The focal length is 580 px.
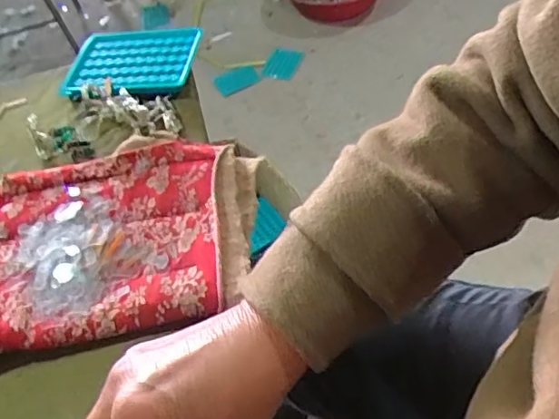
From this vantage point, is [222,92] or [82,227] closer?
[82,227]

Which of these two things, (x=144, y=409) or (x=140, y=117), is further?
(x=140, y=117)

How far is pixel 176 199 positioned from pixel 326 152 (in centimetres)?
89.4

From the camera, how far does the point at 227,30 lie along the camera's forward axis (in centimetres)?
191.0

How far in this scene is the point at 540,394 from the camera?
0.221 meters

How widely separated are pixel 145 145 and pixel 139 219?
7.0 cm

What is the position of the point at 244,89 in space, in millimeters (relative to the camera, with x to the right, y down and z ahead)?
(-98, -338, 1626)

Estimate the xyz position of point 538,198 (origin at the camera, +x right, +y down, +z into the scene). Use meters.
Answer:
(0.139, -0.006, 0.310)

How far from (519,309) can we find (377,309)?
205mm

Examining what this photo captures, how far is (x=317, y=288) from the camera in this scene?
28.4 centimetres

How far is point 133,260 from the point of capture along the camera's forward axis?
42.3cm

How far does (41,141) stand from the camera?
0.526m

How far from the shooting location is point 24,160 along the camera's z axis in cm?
53.1

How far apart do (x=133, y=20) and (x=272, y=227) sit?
115.4cm

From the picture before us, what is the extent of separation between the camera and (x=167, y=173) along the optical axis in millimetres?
462

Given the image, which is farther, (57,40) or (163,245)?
(57,40)

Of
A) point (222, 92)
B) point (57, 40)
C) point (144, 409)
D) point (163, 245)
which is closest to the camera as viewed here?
point (144, 409)

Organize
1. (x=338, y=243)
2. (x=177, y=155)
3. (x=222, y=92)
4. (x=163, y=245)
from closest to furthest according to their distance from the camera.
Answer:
(x=338, y=243) → (x=163, y=245) → (x=177, y=155) → (x=222, y=92)

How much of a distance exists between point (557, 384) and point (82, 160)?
0.412 m

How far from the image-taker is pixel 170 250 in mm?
422

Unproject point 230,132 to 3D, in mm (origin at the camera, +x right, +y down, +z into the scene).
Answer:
(-130, -205, 1548)

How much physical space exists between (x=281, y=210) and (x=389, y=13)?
3.139 feet

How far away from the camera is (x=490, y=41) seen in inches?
12.12
